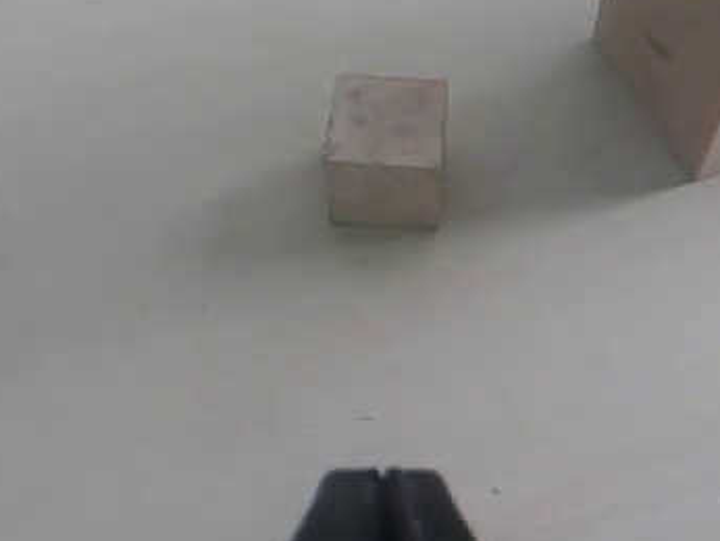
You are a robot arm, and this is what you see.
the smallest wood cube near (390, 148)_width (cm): 4
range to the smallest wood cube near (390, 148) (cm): 34
